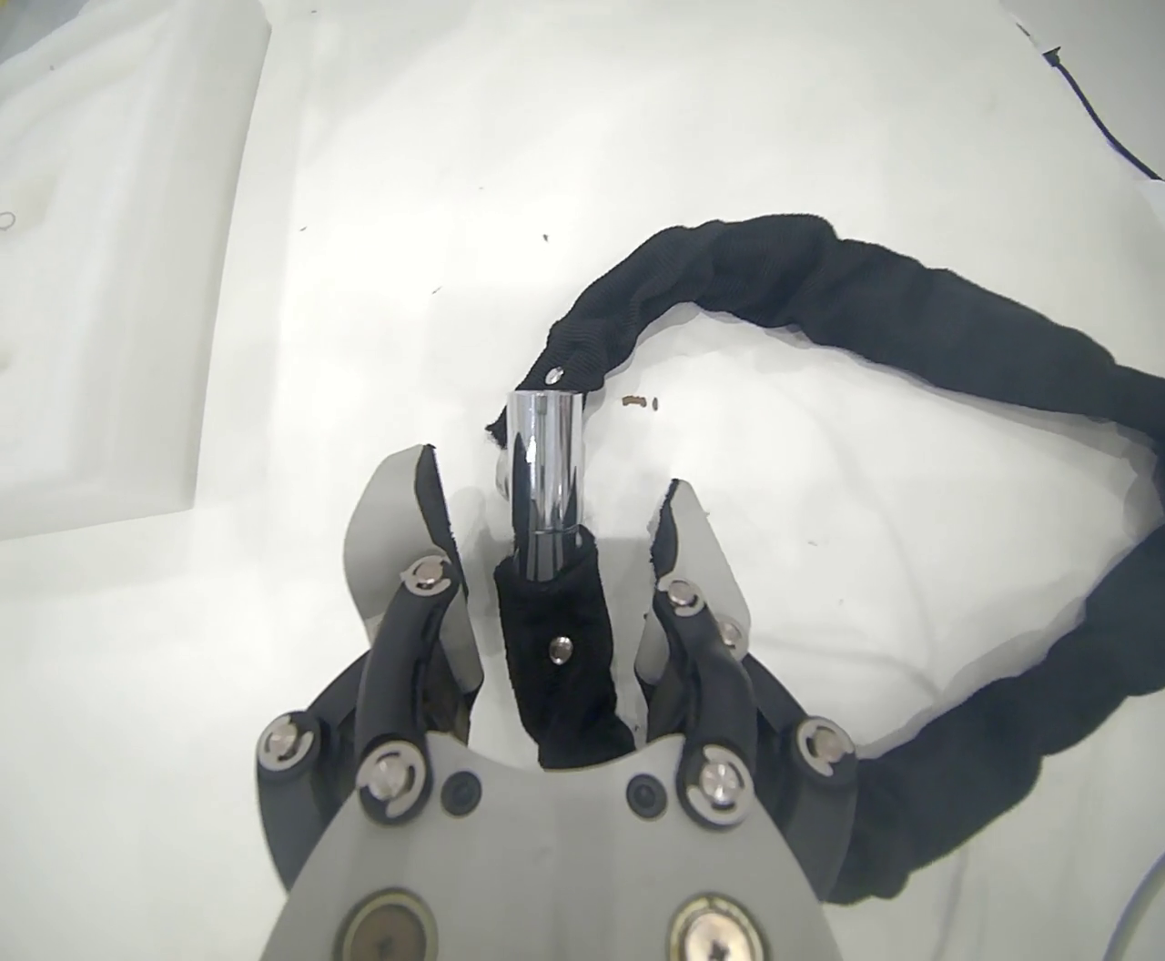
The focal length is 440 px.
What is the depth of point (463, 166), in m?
0.180
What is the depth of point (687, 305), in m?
0.150
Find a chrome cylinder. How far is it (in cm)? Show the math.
Pixel: (543, 421)
Edge pixels: (544, 390), (544, 581)
Apparent span = 581 - 390 = 191 px
Actual span ≈ 4.8 cm
Depth = focal length * actual span / apparent span = 440 * 4.8 / 191 = 11.1 cm
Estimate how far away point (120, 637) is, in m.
0.152
